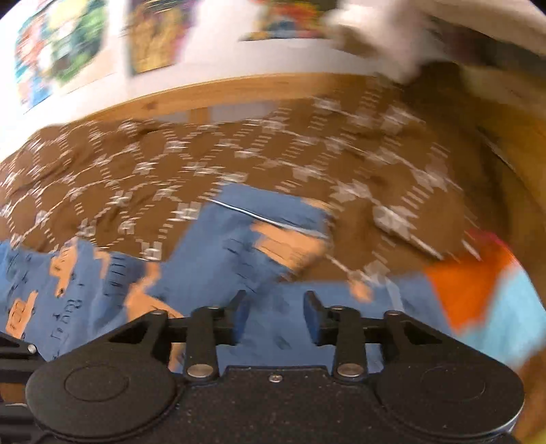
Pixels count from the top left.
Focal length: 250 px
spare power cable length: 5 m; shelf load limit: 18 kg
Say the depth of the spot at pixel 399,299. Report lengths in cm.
Around 17.8 cm
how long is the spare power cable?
5 m
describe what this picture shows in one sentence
A black two-fingered gripper faces a crumpled blue and orange cloth lying in front of a brown patterned cover on wooden-framed furniture, with colorful pictures on the wall behind.
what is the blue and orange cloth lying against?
the brown patterned cover
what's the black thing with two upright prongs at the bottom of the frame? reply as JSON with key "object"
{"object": "gripper"}
